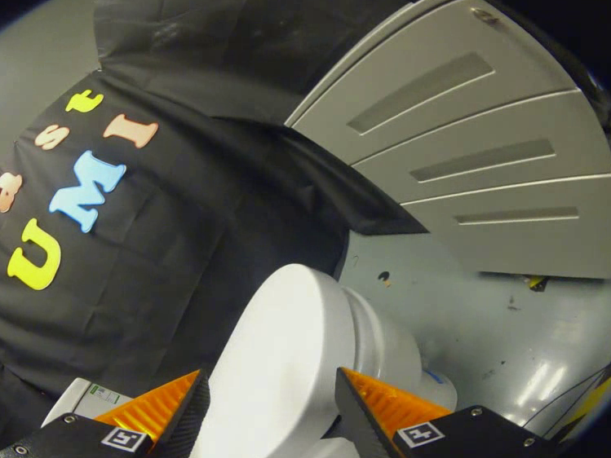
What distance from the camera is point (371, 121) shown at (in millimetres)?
272

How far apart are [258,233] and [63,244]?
2.949 ft

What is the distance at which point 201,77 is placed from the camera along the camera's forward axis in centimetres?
85.8

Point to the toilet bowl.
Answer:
[390, 341]

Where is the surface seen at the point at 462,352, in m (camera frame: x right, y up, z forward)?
(0.362, -0.295, 0.460)

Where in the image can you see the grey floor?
(504,341)

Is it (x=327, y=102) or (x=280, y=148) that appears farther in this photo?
(x=280, y=148)

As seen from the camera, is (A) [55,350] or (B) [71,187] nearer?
(A) [55,350]

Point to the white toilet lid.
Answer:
(276, 382)

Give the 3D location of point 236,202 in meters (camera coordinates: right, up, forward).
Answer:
(-0.291, 0.134, 1.108)

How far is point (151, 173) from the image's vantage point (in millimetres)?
1015

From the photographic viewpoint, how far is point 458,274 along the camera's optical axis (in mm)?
610

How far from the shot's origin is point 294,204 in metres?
1.208

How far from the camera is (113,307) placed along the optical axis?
82.5 cm

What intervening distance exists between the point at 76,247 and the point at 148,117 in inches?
30.61

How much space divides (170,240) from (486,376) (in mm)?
1142

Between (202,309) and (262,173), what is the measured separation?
708 mm

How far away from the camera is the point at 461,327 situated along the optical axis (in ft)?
1.666

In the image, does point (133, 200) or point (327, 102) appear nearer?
point (327, 102)

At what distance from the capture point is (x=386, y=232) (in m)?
1.009
